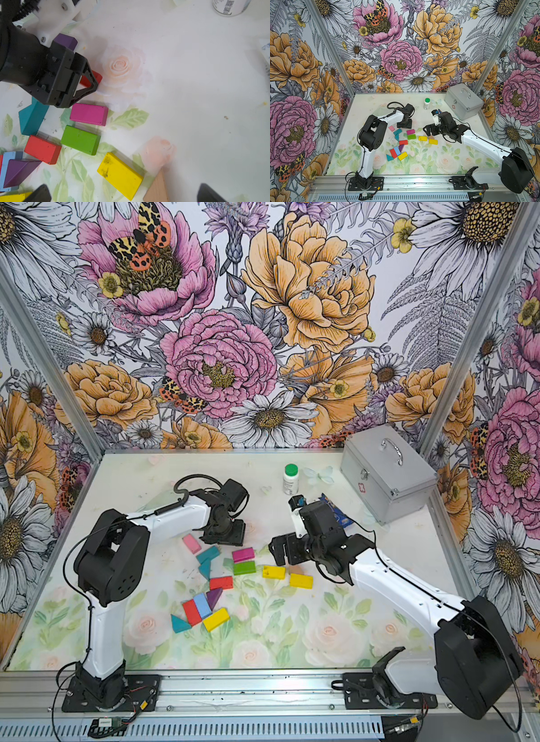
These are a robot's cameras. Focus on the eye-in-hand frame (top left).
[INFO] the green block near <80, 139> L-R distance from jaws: Left 68 mm.
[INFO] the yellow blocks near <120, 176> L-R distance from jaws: Left 5 mm.
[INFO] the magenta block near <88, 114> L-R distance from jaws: Left 57 mm.
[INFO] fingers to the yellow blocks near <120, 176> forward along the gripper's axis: 80 mm.
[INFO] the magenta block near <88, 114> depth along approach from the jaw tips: 148 mm.
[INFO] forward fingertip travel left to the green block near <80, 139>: 125 mm.
